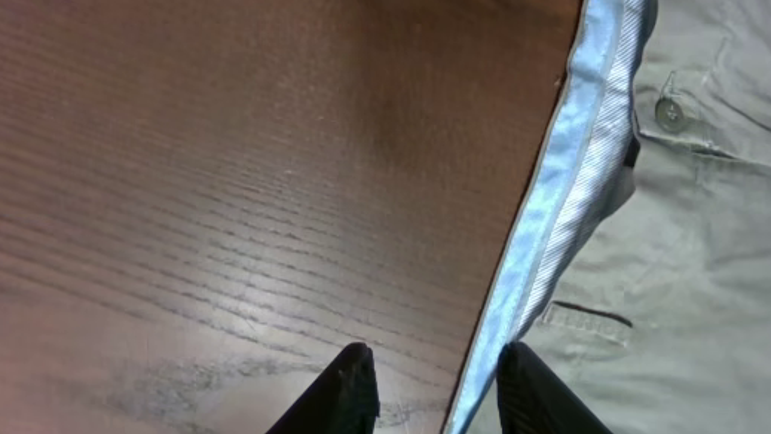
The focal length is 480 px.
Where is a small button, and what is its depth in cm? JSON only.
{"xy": [669, 115], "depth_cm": 23.8}
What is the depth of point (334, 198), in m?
0.217
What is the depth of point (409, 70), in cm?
21.4
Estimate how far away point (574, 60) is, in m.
0.226
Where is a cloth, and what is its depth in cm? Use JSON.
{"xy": [746, 262], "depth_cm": 25.8}
